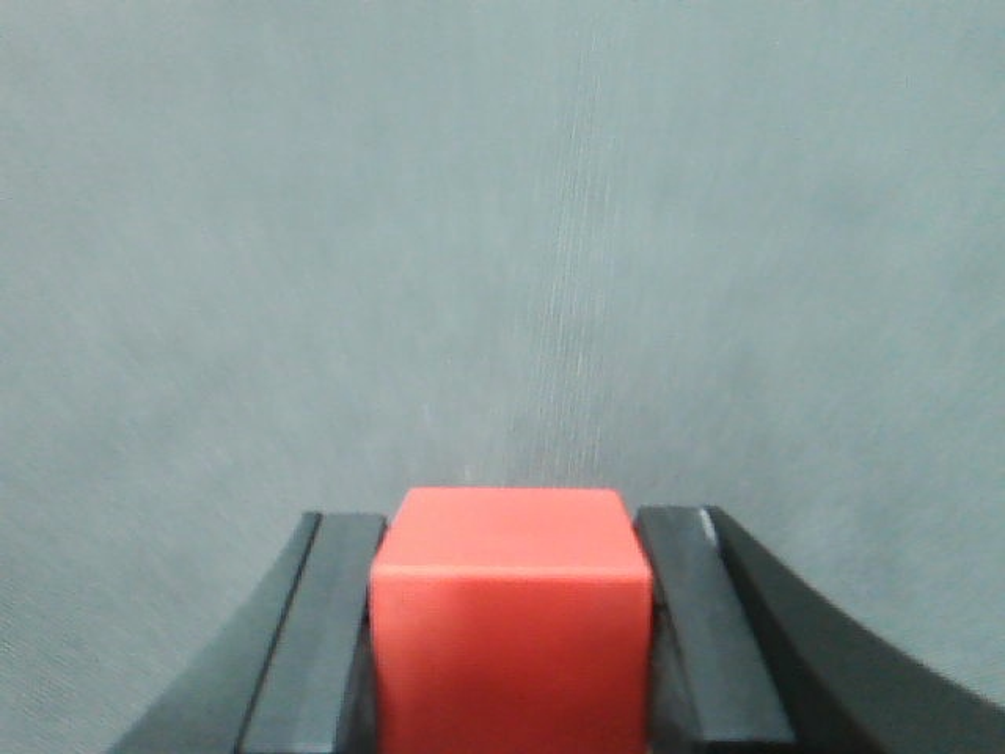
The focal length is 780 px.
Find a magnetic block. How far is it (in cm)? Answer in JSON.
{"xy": [511, 596], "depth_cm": 9.1}
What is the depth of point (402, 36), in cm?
44.4
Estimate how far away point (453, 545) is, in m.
0.096
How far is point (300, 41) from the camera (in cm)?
44.7
